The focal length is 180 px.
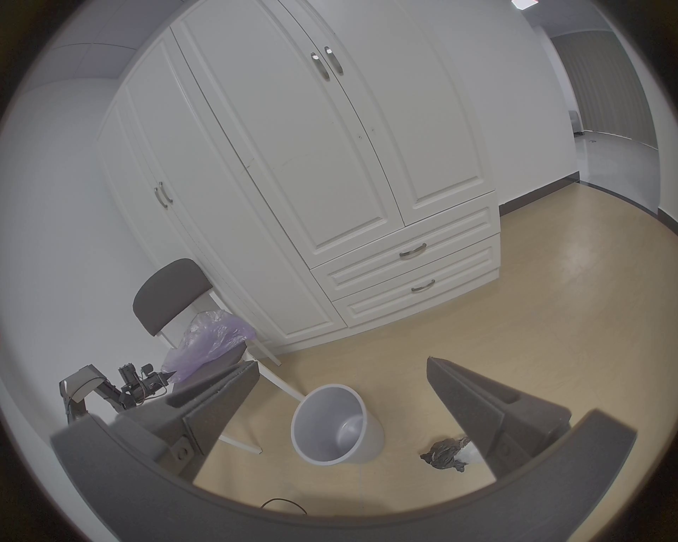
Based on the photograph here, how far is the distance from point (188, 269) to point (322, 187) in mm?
674

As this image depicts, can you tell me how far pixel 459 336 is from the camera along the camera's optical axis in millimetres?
639

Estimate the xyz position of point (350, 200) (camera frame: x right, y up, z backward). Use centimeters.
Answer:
(4.0, 23.7, -58.8)

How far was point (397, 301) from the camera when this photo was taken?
0.795 meters

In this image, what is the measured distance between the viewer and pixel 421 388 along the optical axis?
556 millimetres

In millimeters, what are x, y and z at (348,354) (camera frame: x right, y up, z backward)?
(49, -403, -846)

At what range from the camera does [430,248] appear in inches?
26.01

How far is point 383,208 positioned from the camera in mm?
597

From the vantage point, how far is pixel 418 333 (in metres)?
0.751

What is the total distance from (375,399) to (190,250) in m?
1.004

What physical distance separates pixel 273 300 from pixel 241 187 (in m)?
0.498

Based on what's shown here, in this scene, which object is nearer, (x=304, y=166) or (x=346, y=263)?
(x=304, y=166)

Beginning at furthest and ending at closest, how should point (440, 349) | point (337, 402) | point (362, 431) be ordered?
point (440, 349), point (337, 402), point (362, 431)

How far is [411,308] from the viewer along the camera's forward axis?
0.827 m

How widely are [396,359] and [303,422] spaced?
444 millimetres

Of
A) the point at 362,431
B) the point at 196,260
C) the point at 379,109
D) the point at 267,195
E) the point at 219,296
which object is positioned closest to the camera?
the point at 362,431

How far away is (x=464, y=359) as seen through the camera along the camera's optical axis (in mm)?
553

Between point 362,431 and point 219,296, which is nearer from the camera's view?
point 362,431

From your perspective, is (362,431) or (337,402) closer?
(362,431)

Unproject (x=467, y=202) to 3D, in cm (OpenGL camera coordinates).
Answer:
(47.1, 25.4, -56.1)

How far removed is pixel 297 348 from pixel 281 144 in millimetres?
996

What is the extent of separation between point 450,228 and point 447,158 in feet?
0.829

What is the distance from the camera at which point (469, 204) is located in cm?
56.5
